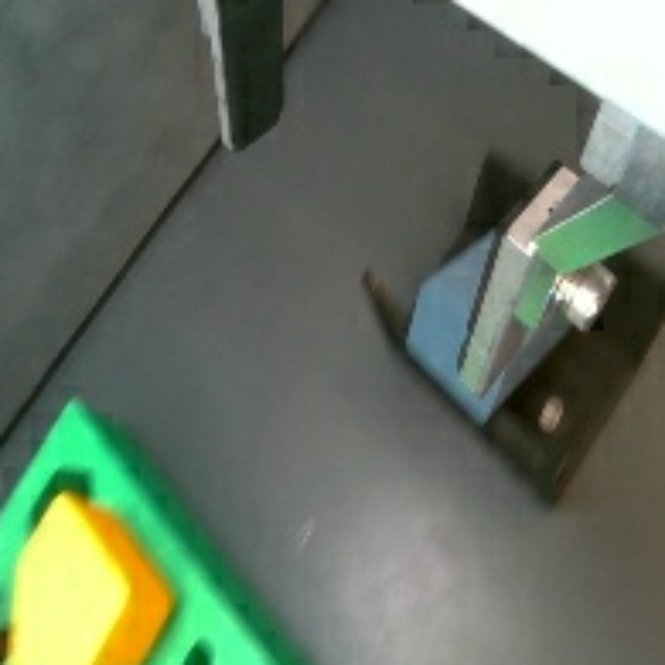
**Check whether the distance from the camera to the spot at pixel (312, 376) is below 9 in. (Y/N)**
N.

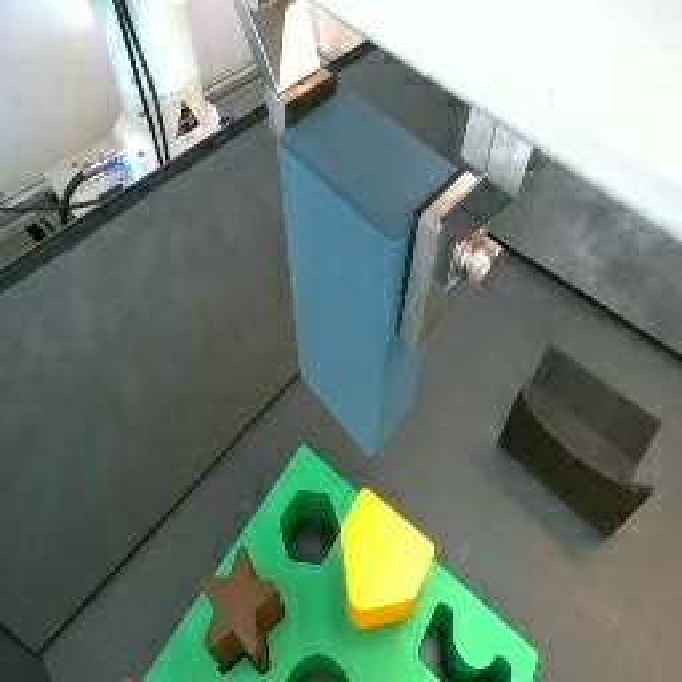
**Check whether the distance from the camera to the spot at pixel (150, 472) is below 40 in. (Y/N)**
Y.

